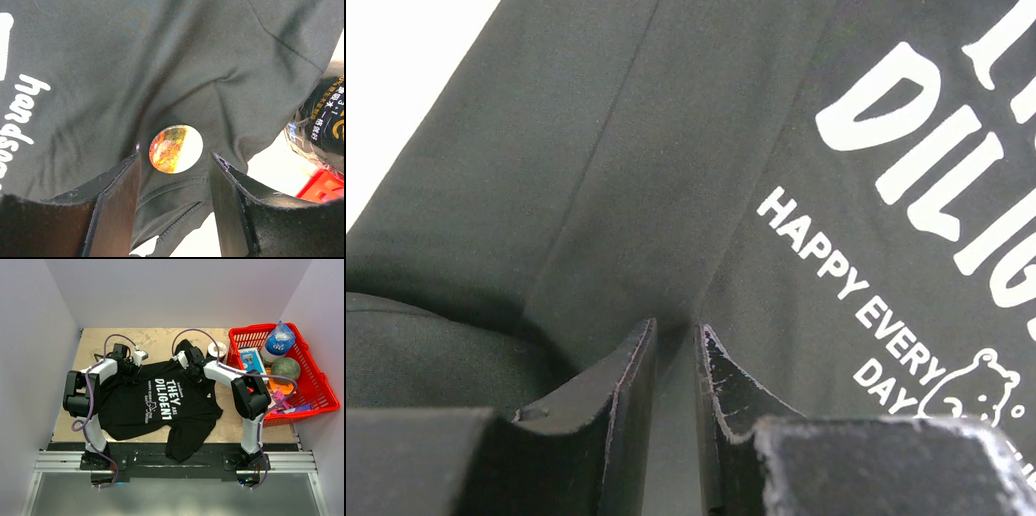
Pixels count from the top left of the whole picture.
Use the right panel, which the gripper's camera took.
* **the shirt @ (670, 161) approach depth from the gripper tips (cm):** 4
